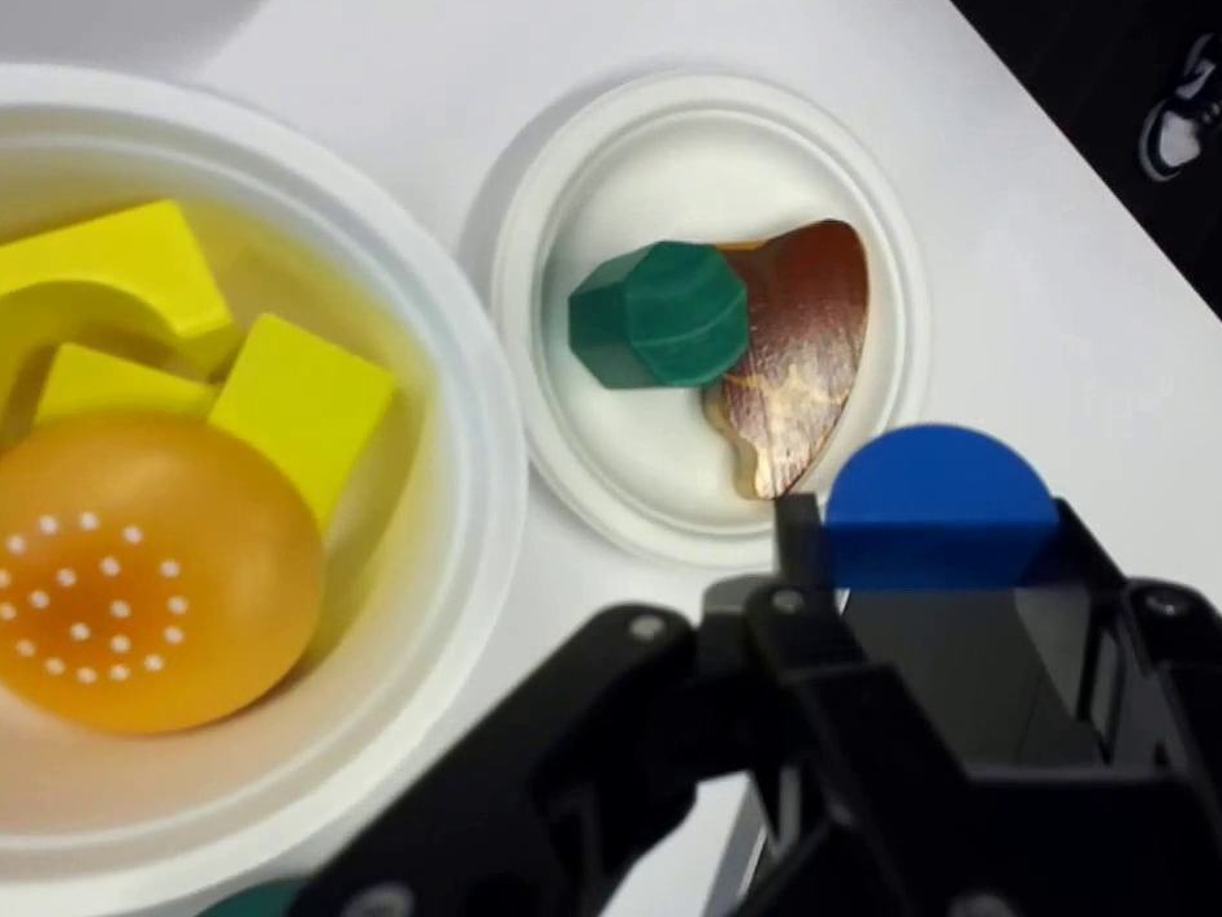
nearest pick (the white bowl at x=485, y=502, the dark green block at x=666, y=318) ... The white bowl
range the white bowl at x=485, y=502 to the white plate at x=638, y=463 ... 8 cm
the white plate at x=638, y=463 depth (from camera) ... 29 cm
true width of the blue half-round block at x=941, y=493 ... 4 cm
range to the blue half-round block at x=941, y=493 ... 16 cm
